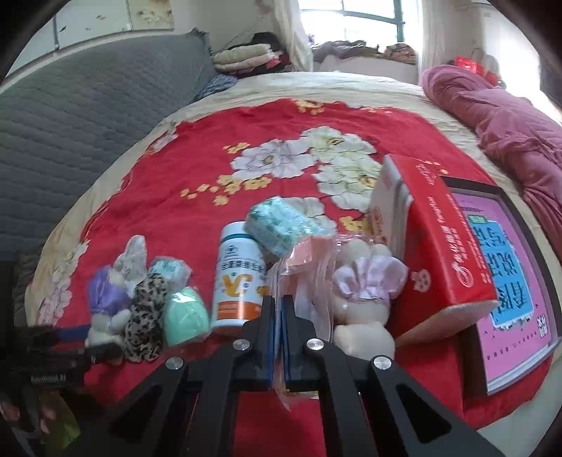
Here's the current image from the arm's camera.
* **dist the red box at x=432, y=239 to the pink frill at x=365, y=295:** 6.6 cm
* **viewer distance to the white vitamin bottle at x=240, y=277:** 18.2 cm
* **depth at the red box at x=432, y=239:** 12.9 cm
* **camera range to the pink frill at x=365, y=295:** 14.3 cm
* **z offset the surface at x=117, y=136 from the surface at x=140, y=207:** 24.6 cm
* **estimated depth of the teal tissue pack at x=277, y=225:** 20.1 cm
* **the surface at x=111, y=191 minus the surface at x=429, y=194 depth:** 26.0 cm
